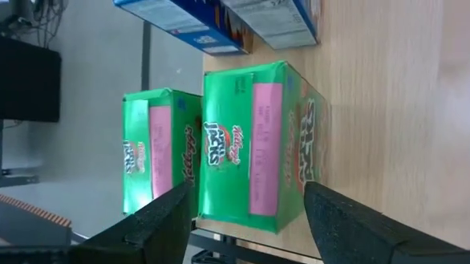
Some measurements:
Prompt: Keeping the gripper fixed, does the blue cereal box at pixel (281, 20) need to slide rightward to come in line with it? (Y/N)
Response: N

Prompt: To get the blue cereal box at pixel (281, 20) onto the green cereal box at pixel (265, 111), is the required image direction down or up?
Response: down

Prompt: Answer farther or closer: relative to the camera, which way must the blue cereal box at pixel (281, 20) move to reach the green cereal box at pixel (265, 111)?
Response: closer

